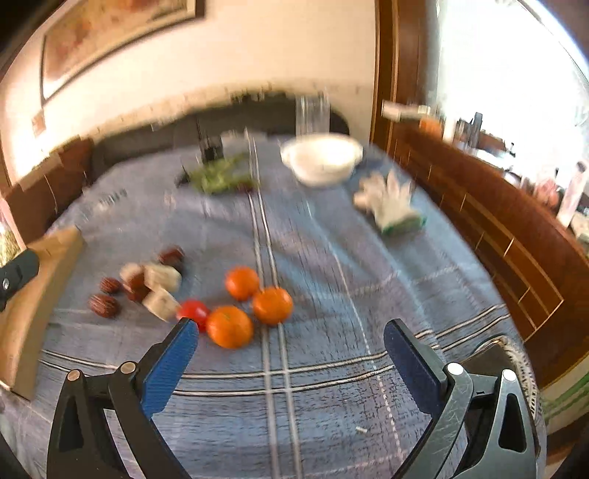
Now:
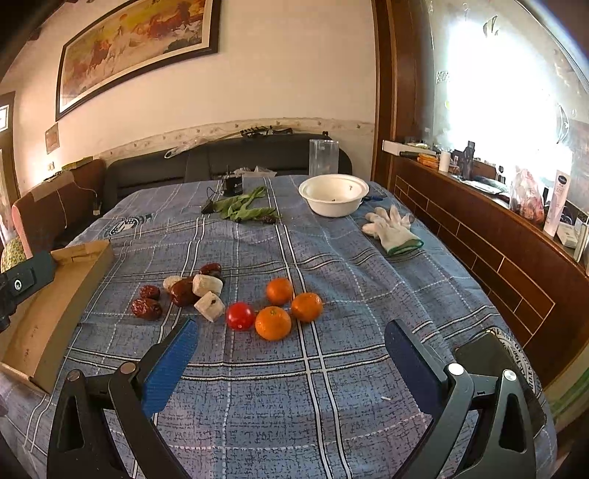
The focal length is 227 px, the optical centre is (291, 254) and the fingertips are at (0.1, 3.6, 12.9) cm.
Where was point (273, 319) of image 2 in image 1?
[228, 322]
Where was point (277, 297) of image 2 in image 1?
[238, 292]
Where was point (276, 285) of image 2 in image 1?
[238, 276]
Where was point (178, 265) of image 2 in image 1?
[143, 252]
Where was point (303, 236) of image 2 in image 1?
[282, 211]
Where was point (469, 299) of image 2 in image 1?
[476, 296]
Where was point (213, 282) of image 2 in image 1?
[166, 274]
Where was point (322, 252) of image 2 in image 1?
[301, 232]
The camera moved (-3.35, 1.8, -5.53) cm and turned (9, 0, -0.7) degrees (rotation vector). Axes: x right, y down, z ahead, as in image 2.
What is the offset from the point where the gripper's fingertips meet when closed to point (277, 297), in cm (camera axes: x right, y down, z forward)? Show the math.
In image 1: (238, 292)
Lens distortion: small
With the camera's turn undone = (238, 292) rotated by (-9, 0, 0.7) degrees = (235, 329)
Shift in x = 235 - 277 = -42 px
Pixels from centre = 235 - 291 = -56 px
Depth = (focal length × move right - pixels from centre × move ahead) / shift = (227 × (-3.35) - (-56) × (-5.53)) / (-42) = (-760.45 - 309.68) / (-42) = -1070.13 / (-42) = 25.5 cm
Right of the camera = (x - centre x) × depth / focal length = (277 - 291) × 25.5 / 227 = -1.6 cm
Down from the camera = (y - centre y) × depth / focal length = (297 - 254) × 25.5 / 227 = 4.8 cm
From the fingertips = (right, down, depth) - fingertips = (-1.6, 4.8, 25.5) - (0.1, 3.6, 12.9) = (-1.7, 1.2, 12.6) cm
Would the fingertips close on that exact spot? no
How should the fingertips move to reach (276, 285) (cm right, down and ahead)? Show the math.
In image 1: (238, 276)
Lens distortion: small
With the camera's turn undone = (238, 276) rotated by (-9, 0, 0.7) degrees = (236, 312)
Shift in x = 236 - 276 = -40 px
Pixels from centre = 236 - 291 = -55 px
Depth = (focal length × move right - pixels from centre × move ahead) / shift = (227 × (-3.35) - (-55) × (-5.53)) / (-40) = (-760.45 - 304.15) / (-40) = -1064.6 / (-40) = 26.6 cm
Right of the camera = (x - centre x) × depth / focal length = (276 - 291) × 26.6 / 227 = -1.8 cm
Down from the camera = (y - centre y) × depth / focal length = (285 - 254) × 26.6 / 227 = 3.6 cm
From the fingertips = (right, down, depth) - fingertips = (-1.8, 3.6, 26.6) - (0.1, 3.6, 12.9) = (-1.9, 0.0, 13.7) cm
Would the fingertips close on that exact spot? no
